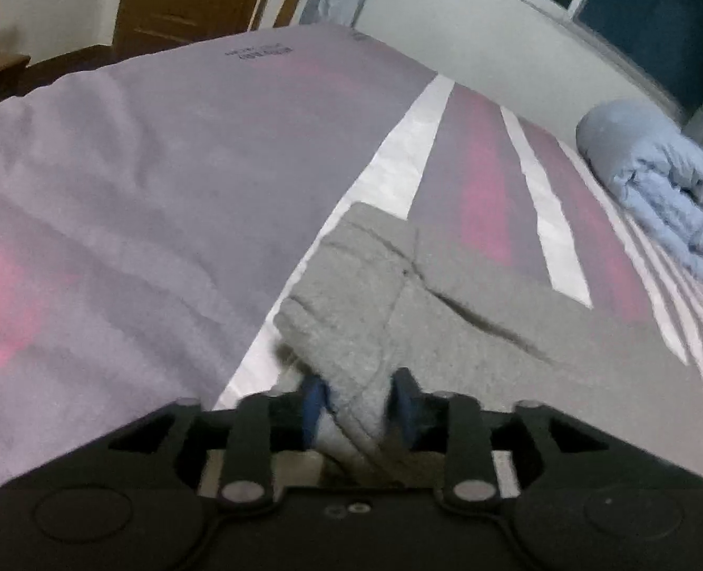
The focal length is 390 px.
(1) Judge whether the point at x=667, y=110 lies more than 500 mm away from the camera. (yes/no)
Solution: Yes.
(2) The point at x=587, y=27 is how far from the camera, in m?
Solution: About 1.101 m.
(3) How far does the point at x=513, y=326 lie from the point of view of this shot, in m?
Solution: About 0.212 m.
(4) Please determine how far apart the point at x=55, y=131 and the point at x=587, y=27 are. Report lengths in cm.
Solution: About 172.7 cm.
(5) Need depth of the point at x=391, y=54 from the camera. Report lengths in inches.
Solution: About 33.8 in.
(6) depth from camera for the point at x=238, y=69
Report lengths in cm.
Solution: About 39.8 cm.
